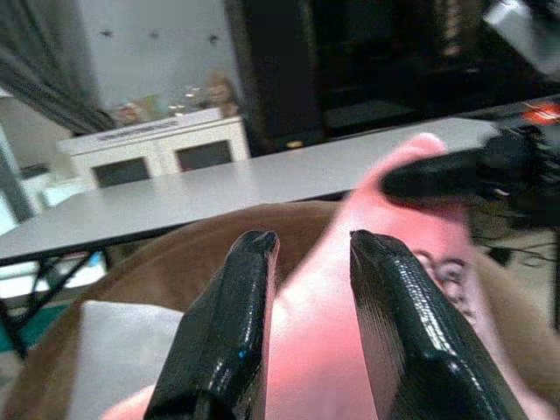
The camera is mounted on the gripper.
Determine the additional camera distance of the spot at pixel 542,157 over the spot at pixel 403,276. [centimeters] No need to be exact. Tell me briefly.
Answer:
Estimated 10 cm.
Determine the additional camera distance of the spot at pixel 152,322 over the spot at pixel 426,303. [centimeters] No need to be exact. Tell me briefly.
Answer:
Estimated 49 cm.
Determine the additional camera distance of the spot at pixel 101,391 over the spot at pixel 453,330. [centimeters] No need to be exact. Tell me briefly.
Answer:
Estimated 42 cm.
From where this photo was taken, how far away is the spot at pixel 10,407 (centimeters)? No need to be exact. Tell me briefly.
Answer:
Approximately 53 cm.
